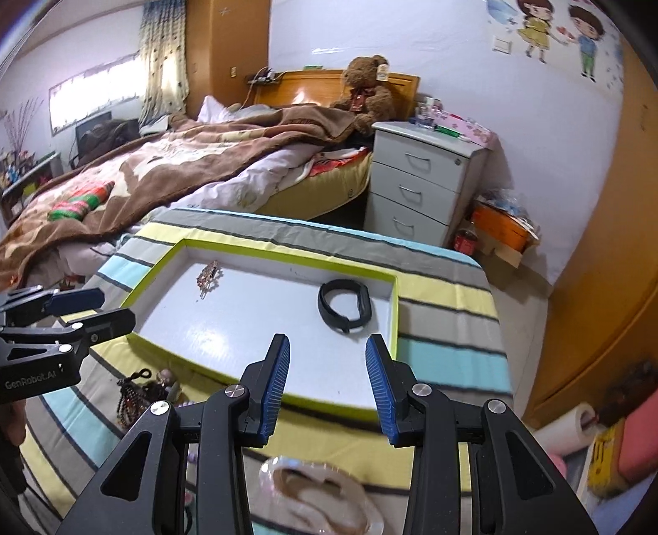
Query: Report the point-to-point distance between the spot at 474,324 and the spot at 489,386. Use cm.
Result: ~8.0 centimeters
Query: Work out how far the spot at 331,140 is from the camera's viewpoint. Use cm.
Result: ~97.3 centimeters
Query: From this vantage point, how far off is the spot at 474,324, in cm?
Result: ~26.1 centimeters
